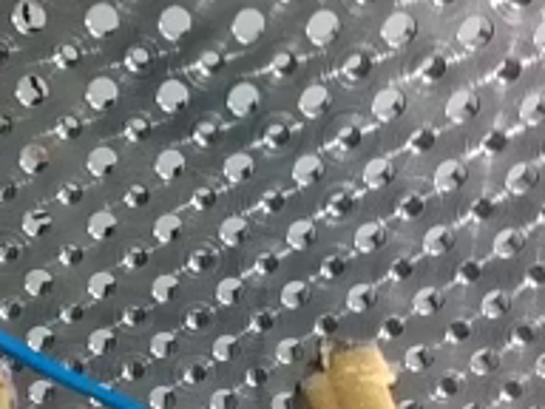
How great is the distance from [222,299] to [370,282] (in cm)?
4.5

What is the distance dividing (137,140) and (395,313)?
3.77 inches

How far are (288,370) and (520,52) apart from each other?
115mm

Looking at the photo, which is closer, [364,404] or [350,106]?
[364,404]

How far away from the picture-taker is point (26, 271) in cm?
25.4

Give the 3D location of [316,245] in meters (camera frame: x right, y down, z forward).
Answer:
(0.013, 0.012, 0.260)

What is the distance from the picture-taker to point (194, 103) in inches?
9.52

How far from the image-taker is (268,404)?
27.8 centimetres

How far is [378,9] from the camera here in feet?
0.780

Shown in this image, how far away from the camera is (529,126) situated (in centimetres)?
25.3

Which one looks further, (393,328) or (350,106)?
(393,328)

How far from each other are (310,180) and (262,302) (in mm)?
41

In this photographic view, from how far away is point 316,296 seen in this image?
266mm

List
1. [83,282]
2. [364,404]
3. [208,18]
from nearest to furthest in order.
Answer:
1. [364,404]
2. [208,18]
3. [83,282]

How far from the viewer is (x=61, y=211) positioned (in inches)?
9.79

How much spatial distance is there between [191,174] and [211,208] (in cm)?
1.2

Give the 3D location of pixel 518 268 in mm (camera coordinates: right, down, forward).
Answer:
(72, 19, 268)

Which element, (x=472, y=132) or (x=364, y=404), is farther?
(x=472, y=132)

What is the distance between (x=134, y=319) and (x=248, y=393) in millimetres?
44

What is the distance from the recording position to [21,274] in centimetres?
25.4

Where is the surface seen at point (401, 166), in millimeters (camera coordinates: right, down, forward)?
(36, -11, 254)

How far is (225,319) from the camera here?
26.6cm

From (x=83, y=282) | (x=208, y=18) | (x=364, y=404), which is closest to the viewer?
(x=364, y=404)
